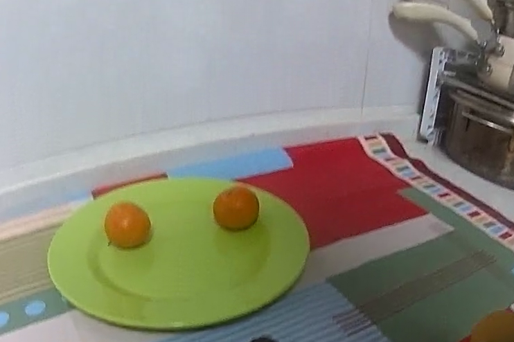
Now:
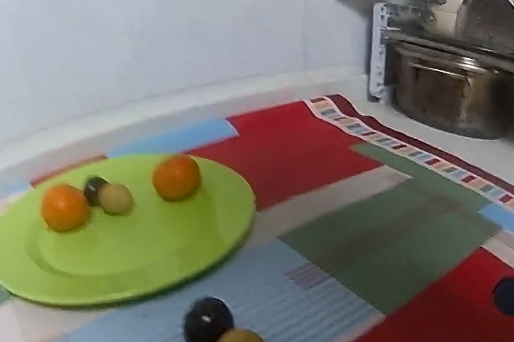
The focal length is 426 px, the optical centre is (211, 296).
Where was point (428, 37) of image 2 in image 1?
[482, 86]
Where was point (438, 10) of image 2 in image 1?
[495, 62]
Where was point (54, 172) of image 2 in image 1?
[115, 185]
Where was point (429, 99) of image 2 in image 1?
[476, 148]
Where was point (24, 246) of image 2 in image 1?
[85, 259]
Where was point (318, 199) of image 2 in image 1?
[366, 243]
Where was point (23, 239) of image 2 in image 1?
[84, 251]
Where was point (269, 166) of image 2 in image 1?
[322, 204]
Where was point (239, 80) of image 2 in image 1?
[298, 111]
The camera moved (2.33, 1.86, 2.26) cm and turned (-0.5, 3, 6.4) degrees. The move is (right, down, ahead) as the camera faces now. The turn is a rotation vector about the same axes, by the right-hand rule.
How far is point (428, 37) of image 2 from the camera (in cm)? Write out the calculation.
Match in image 1: (482, 86)
Lens distortion: too large to triangulate
Depth by eye ≈ 45.8 cm
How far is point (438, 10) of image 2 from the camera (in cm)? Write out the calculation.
Match in image 1: (495, 62)
Lens distortion: too large to triangulate
Depth by eye ≈ 42.8 cm
